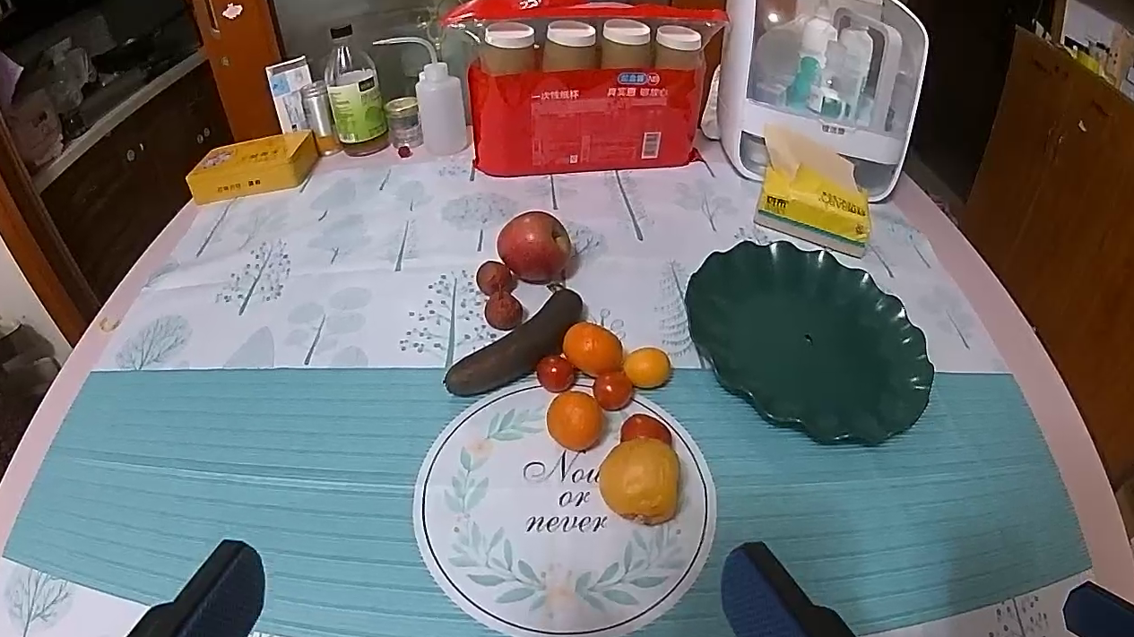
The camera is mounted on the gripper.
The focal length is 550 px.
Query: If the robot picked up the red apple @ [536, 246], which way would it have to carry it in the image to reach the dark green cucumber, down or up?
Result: down
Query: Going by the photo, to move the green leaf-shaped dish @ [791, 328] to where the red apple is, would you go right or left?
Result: left
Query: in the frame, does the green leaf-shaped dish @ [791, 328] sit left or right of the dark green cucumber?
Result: right
